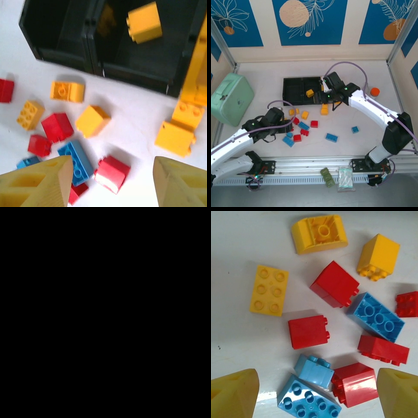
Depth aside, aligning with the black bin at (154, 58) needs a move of 6.2cm to the right and 2.0cm up.
